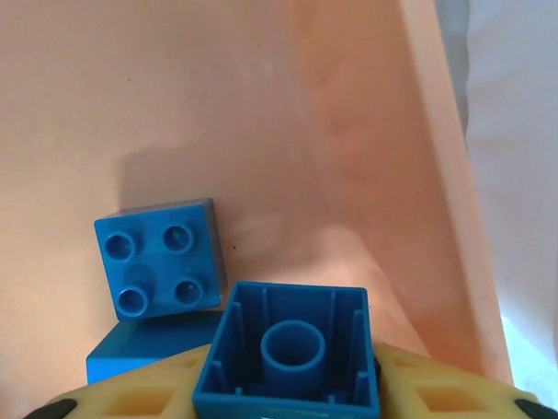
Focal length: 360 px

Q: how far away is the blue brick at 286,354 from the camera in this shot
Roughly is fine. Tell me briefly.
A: 88 mm or so.
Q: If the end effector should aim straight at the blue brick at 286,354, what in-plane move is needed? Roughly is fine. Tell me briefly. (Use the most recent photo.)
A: Roughly 3 mm left and 6 mm up.
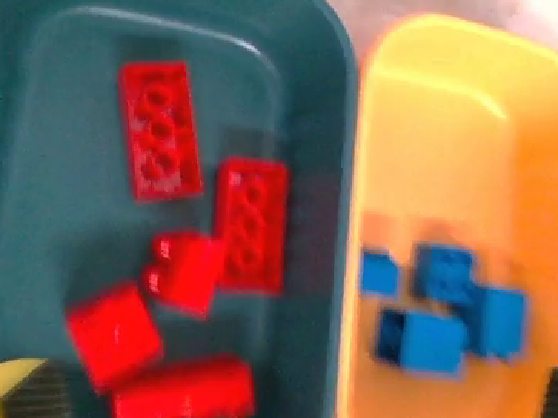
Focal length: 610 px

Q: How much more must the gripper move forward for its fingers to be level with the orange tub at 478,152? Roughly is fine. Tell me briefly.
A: Close to 295 mm.
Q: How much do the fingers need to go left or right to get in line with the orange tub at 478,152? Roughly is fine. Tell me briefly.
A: Estimate: 115 mm right.
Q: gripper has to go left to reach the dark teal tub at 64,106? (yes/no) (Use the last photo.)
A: yes
